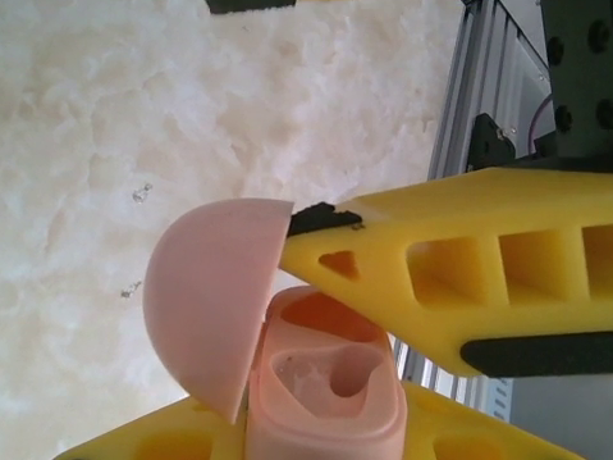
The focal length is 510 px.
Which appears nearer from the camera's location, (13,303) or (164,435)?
(164,435)

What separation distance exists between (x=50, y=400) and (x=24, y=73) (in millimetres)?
158

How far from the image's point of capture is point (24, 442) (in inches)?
8.59

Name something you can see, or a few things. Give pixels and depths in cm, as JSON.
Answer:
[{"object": "aluminium frame rail", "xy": [476, 57], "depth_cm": 57.8}, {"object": "marble-patterned tabletop", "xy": [68, 106], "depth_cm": 26.1}]

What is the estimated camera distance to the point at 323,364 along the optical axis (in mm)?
74

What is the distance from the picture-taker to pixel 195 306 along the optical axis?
0.199 ft

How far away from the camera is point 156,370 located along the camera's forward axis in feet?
0.86

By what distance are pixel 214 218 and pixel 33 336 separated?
0.647 ft

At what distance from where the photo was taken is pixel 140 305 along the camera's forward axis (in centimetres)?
26.6

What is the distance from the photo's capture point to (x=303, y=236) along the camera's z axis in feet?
0.25

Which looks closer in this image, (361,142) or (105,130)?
(105,130)

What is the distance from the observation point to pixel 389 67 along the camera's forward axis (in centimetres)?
45.9

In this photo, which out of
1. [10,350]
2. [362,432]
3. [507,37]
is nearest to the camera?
[362,432]

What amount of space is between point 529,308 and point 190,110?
272 millimetres

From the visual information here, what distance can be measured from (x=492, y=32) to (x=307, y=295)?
2.072 ft

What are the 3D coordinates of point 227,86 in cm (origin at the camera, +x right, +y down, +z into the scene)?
(-5.2, -9.4, 33.2)

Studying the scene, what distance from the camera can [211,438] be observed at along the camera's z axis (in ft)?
0.23

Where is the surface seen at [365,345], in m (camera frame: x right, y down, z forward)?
(0.009, 0.018, 0.077)
